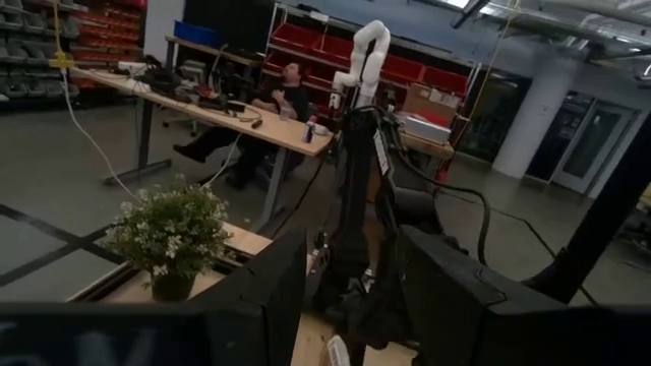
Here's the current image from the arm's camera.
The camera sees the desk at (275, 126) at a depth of 8 feet.
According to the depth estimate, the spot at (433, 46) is 16 feet from the camera.
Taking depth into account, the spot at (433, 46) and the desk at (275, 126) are 12 feet apart.
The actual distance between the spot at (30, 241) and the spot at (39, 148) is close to 5 feet.
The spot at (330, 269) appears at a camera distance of 2 feet.
